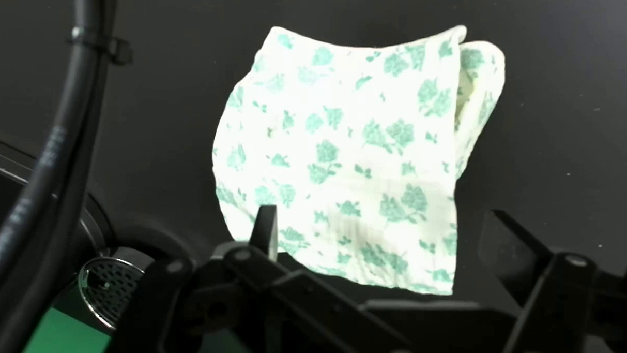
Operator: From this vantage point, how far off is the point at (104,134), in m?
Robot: 0.29 m
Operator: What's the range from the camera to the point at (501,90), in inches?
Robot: 8 in
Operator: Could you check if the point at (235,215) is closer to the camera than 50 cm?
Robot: yes
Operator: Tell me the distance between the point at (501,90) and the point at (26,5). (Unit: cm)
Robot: 32 cm
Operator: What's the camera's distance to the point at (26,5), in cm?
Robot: 26 cm
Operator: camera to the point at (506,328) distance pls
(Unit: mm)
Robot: 88 mm
